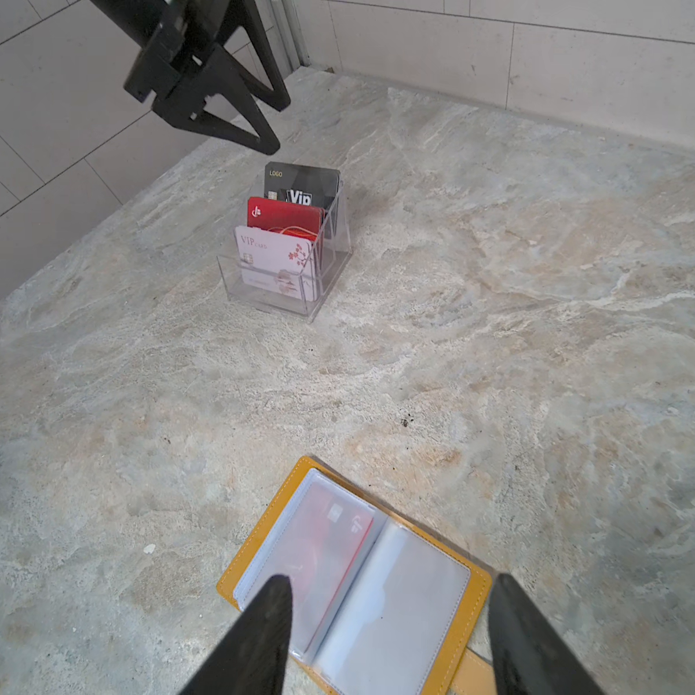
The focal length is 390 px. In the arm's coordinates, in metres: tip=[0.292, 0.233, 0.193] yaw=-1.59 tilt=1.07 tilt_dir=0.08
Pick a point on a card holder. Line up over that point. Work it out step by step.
Card holder: pixel (406, 601)
Spot straight below the gripper: (430, 632)
Gap right in the picture ≈ -0.014 m
Gap up in the picture ≈ 0.016 m
Picture right, in the arm's axes = (cos(yaw), sin(yaw)) = (cos(-1.59), sin(-1.59)) = (-0.019, -1.000)
Picture up, in the arm's axes = (-sin(yaw), cos(yaw)) = (1.000, -0.019)
Move = gap right × picture right + gap up × picture up = -0.014 × (-0.019, -1.000) + 0.016 × (1.000, -0.019) = (0.016, 0.014) m
Goal = tip + move = (0.292, 0.233) + (0.016, 0.014) = (0.308, 0.247) m
Length of the move = √(0.016² + 0.014²) = 0.021 m
Already lined up (within 0.02 m)? 0.021 ≥ 0.02, so no
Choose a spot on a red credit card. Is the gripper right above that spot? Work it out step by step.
Red credit card: pixel (328, 542)
Spot straight below the gripper: (430, 632)
Gap right in the picture ≈ -0.066 m
Gap up in the picture ≈ 0.051 m
Picture right, in the arm's axes = (cos(yaw), sin(yaw)) = (cos(-1.59), sin(-1.59)) = (-0.019, -1.000)
Picture up, in the arm's axes = (-sin(yaw), cos(yaw)) = (1.000, -0.019)
Move = gap right × picture right + gap up × picture up = -0.066 × (-0.019, -1.000) + 0.051 × (1.000, -0.019) = (0.052, 0.065) m
Goal = tip + move = (0.292, 0.233) + (0.052, 0.065) = (0.344, 0.298) m
Length of the move = √(0.052² + 0.065²) = 0.083 m
Lined up (within 0.02 m)? 0.083 ≥ 0.02, so no
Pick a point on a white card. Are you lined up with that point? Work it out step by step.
White card: pixel (274, 258)
Spot straight below the gripper: (430, 632)
Gap right in the picture ≈ -0.128 m
Gap up in the picture ≈ 0.290 m
Picture right, in the arm's axes = (cos(yaw), sin(yaw)) = (cos(-1.59), sin(-1.59)) = (-0.019, -1.000)
Picture up, in the arm's axes = (-sin(yaw), cos(yaw)) = (1.000, -0.019)
Move = gap right × picture right + gap up × picture up = -0.128 × (-0.019, -1.000) + 0.290 × (1.000, -0.019) = (0.292, 0.122) m
Goal = tip + move = (0.292, 0.233) + (0.292, 0.122) = (0.584, 0.355) m
Length of the move = √(0.292² + 0.122²) = 0.316 m
Lined up (within 0.02 m)? 0.316 ≥ 0.02, so no
